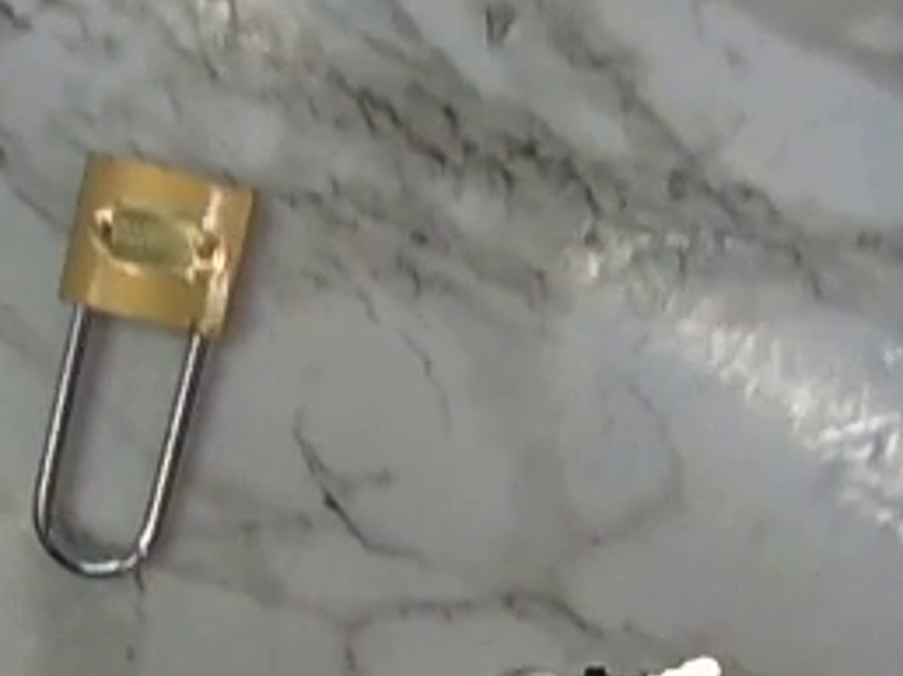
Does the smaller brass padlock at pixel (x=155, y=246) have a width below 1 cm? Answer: no
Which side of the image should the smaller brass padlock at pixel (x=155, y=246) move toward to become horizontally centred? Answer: right
